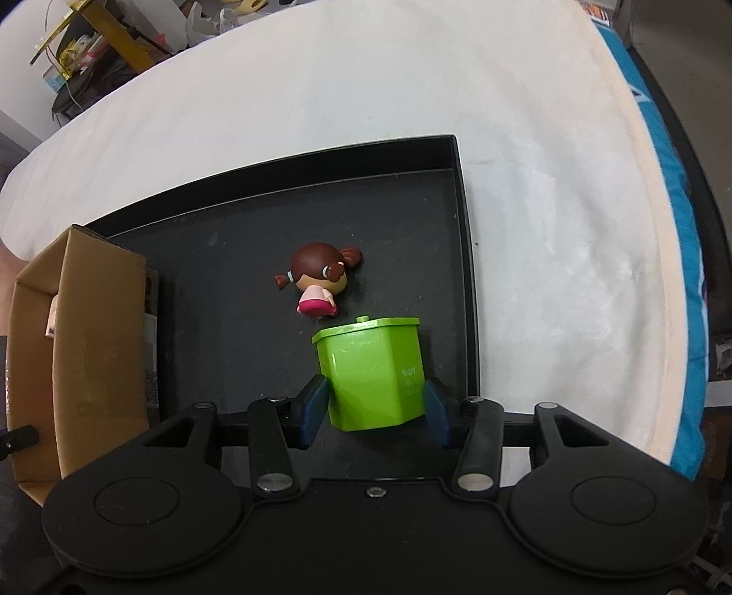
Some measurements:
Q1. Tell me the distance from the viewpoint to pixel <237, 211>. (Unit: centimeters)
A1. That's 24.9 centimeters.

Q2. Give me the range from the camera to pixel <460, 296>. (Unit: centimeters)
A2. Approximately 19.6 centimeters.

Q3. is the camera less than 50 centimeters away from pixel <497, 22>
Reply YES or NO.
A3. YES

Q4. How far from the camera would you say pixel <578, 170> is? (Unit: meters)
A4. Its depth is about 0.198 meters.

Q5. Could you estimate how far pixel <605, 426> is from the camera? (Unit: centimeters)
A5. Somewhere near 15.3 centimeters.

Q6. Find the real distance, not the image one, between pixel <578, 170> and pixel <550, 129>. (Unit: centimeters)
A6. Best guess: 4.2 centimeters.

